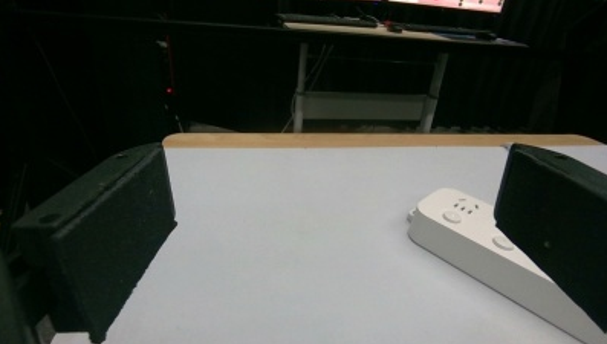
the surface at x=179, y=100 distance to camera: 205 centimeters
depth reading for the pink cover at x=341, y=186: pink cover not found
